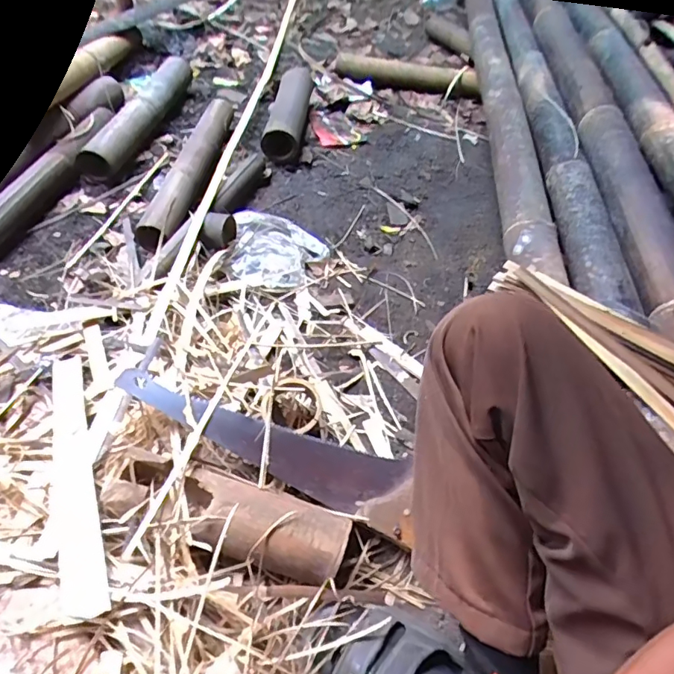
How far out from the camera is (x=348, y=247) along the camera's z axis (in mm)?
1030

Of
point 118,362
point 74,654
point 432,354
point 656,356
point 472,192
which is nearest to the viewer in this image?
point 432,354

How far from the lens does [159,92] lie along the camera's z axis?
119.4 cm

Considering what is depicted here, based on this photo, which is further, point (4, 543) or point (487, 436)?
point (4, 543)

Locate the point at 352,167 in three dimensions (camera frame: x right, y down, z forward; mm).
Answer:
(36, -399, 1198)

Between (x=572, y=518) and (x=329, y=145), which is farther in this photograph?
(x=329, y=145)

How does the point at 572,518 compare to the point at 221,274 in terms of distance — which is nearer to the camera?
the point at 572,518

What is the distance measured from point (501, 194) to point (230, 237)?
20.74 inches

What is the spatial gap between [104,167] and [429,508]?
0.958 metres

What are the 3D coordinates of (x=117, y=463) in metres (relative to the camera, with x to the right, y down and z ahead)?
(-0.283, 0.163, 0.655)

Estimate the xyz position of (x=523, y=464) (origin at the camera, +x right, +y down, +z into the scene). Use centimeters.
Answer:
(14.1, 9.6, 38.6)

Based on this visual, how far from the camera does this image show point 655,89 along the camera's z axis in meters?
0.989

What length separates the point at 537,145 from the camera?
1065mm

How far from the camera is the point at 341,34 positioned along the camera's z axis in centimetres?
173.0

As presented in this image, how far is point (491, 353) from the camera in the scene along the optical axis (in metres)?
0.401

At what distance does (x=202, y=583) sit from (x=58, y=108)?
103.4 cm

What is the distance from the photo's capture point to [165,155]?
1.154 metres

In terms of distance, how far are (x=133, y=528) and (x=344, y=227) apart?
2.263ft

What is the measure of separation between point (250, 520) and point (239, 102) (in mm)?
1111

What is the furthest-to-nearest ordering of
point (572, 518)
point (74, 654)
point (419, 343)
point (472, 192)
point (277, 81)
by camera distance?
point (277, 81), point (472, 192), point (419, 343), point (74, 654), point (572, 518)

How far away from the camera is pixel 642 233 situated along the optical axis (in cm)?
85.0

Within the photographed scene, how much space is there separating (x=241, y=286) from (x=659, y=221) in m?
0.729

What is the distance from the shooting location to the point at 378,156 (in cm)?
125.2
